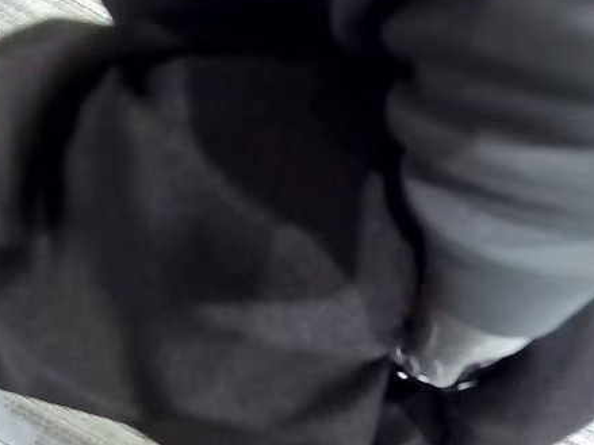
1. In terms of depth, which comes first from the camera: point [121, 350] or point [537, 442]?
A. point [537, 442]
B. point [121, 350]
B. point [121, 350]
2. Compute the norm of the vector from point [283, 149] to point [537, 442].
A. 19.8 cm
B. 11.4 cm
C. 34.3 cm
B. 11.4 cm
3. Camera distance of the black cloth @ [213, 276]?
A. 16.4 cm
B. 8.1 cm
B. 8.1 cm
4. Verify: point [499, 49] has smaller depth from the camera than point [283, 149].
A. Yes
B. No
A. Yes
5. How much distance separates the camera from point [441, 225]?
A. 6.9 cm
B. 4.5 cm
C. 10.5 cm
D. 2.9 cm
A. 6.9 cm
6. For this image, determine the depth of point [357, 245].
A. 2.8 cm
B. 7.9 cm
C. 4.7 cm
B. 7.9 cm
